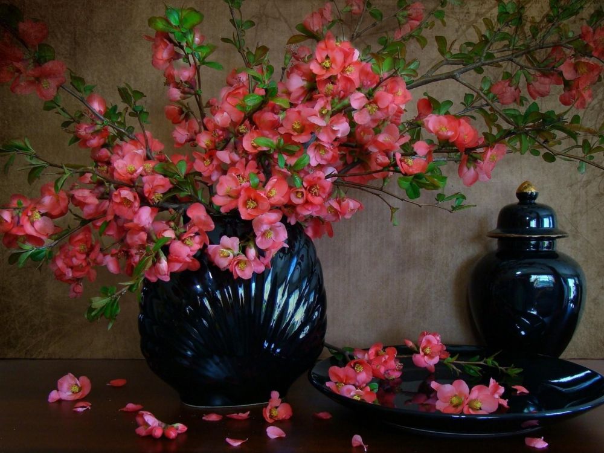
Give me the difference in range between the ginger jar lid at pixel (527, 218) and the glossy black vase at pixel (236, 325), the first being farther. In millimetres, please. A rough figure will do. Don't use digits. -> One hundred sixty-six millimetres
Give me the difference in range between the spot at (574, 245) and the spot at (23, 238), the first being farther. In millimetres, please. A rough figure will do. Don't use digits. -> Three hundred fifteen millimetres
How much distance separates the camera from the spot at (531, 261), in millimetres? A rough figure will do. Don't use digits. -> Nine hundred ninety-five millimetres
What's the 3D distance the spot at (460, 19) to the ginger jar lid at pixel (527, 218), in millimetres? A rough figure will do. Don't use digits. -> Two hundred ninety-four millimetres
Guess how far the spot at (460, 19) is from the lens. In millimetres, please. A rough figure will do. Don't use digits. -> One thousand one hundred twelve millimetres
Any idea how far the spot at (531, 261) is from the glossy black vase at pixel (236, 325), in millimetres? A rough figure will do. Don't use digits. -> Three hundred seventy-nine millimetres
